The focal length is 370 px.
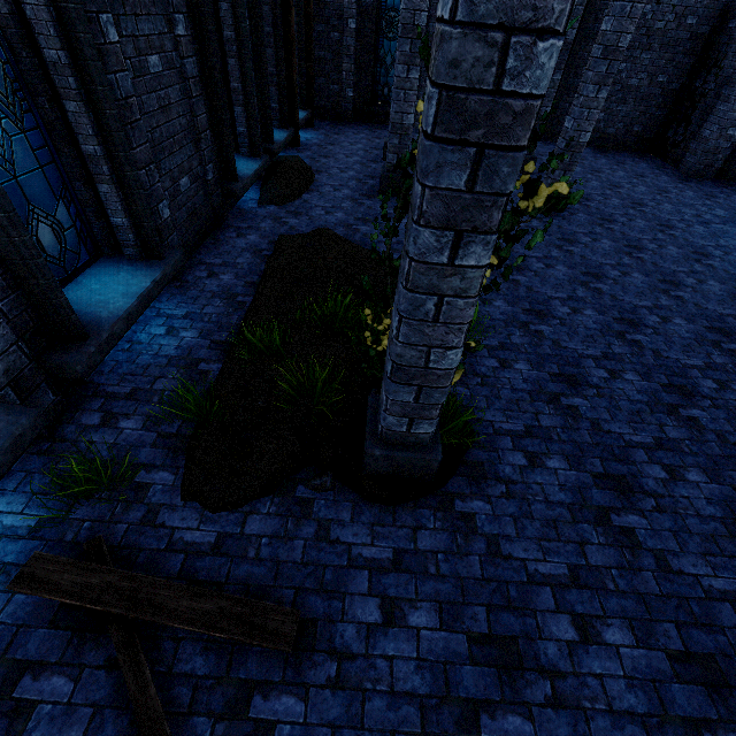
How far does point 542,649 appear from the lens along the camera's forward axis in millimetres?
2723

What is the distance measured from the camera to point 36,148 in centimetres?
378

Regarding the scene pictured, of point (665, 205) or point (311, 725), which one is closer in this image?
point (311, 725)

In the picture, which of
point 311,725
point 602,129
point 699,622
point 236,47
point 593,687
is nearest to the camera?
point 311,725

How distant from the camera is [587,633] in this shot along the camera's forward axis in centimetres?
282

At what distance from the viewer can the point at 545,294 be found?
20.9ft

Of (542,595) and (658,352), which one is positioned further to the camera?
(658,352)

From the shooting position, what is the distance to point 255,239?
7.02 meters

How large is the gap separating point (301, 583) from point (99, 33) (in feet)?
18.9

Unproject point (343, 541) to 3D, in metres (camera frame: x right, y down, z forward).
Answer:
(-0.21, 1.49, 3.17)

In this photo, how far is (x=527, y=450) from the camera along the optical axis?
157 inches

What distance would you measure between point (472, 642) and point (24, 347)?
459cm

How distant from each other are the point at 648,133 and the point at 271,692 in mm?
20524

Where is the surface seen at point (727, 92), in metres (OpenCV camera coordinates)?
(11.31, -8.67, 11.59)

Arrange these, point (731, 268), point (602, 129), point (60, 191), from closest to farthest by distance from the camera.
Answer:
1. point (60, 191)
2. point (731, 268)
3. point (602, 129)

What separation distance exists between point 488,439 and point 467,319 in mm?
2158

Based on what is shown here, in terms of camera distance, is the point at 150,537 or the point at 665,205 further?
the point at 665,205

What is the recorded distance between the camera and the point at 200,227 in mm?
6613

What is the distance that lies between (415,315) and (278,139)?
998 centimetres

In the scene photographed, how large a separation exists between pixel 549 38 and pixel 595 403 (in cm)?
419

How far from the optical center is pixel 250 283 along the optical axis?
19.4 ft

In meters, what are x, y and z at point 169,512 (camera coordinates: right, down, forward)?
(-1.74, 1.27, 3.23)

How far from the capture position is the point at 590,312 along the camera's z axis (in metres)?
6.09
